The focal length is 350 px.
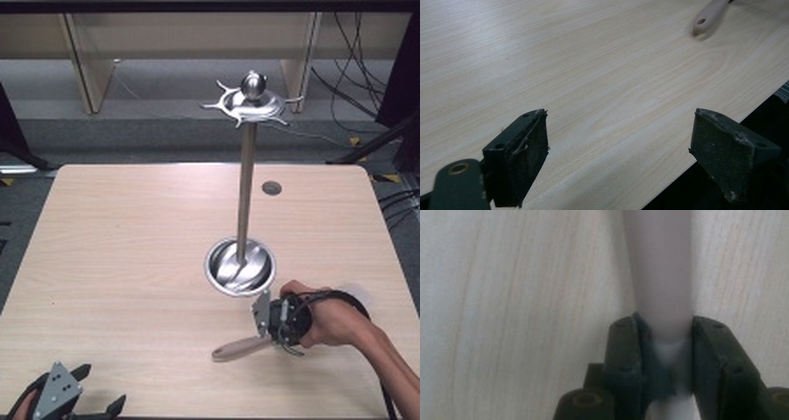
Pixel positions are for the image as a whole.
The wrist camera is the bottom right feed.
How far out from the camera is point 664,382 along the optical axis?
90mm

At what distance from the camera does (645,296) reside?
0.286ft

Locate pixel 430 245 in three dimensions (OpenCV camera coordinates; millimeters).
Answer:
(-51, -20, 106)

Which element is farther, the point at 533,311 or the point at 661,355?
the point at 533,311

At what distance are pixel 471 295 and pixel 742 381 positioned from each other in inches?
3.24

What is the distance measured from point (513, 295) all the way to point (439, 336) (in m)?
0.027

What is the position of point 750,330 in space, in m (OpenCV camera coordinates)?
(0.049, 0.005, 0.111)

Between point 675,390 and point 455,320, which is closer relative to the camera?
point 675,390

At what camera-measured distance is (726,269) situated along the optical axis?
0.108 meters

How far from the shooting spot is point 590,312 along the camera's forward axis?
0.110 m

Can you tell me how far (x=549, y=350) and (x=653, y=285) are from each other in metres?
0.044

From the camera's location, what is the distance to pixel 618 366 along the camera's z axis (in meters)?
0.073

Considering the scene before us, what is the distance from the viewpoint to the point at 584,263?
0.108m

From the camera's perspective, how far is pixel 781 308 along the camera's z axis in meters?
0.110

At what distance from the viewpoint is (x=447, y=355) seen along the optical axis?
0.113 meters
